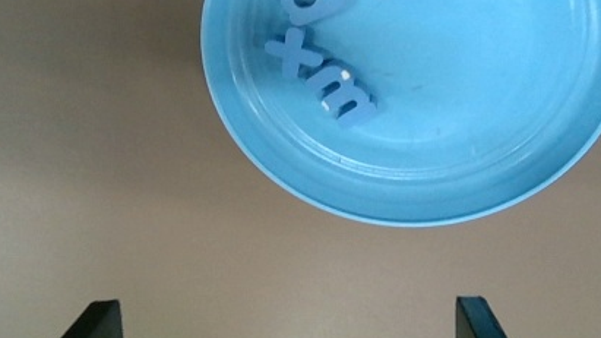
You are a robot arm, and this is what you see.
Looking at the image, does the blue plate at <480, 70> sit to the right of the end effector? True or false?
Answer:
true
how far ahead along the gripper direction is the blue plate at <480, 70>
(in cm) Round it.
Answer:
12
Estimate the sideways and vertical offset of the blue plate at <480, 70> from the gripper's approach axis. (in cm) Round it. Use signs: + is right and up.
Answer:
[9, 6]
